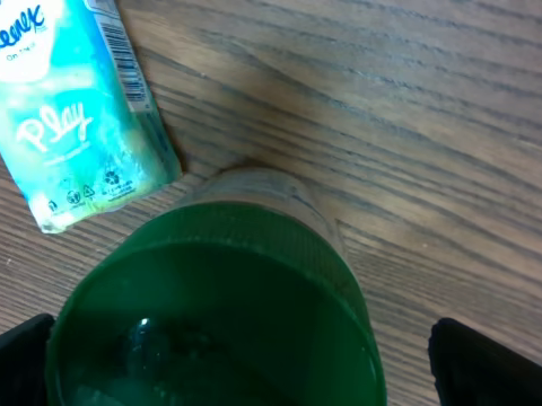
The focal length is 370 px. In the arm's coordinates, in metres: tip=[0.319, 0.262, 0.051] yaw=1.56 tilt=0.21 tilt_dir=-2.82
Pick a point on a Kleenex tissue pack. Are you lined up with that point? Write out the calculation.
Kleenex tissue pack: at (41, 51)
Where the gripper would land: (265, 254)
Offset right in the image ~ -0.070 m
Offset up in the image ~ 0.074 m
Image right, in the arm's axes = (cos(yaw), sin(yaw)) = (cos(1.56), sin(1.56)) = (0.011, 1.000)
Image up, in the arm's axes = (-sin(yaw), cos(yaw)) = (-1.000, 0.011)
Move = offset right * image right + offset up * image up = -0.070 * (0.011, 1.000) + 0.074 * (-1.000, 0.011) = (-0.075, -0.069) m
New position = tip + move = (0.319, 0.262) + (-0.075, -0.069) = (0.244, 0.193) m
Length of the move = sqrt((-0.075)**2 + (-0.069)**2) = 0.102 m
Lined up (within 0.02 m)? 0.102 >= 0.02, so no
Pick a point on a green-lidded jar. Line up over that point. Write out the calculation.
Green-lidded jar: at (215, 317)
Where the gripper would land: (265, 254)
Offset right in the image ~ -0.005 m
Offset up in the image ~ 0.020 m (measured parallel to the ground, though from here the point appears below the landing spot)
Image right, in the arm's axes = (cos(yaw), sin(yaw)) = (cos(1.56), sin(1.56)) = (0.011, 1.000)
Image up, in the arm's axes = (-sin(yaw), cos(yaw)) = (-1.000, 0.011)
Move = offset right * image right + offset up * image up = -0.005 * (0.011, 1.000) + 0.020 * (-1.000, 0.011) = (-0.020, -0.005) m
New position = tip + move = (0.319, 0.262) + (-0.020, -0.005) = (0.299, 0.257) m
Length of the move = sqrt((-0.020)**2 + (-0.005)**2) = 0.021 m
Lined up before moving (within 0.02 m)? 0.021 >= 0.02, so no
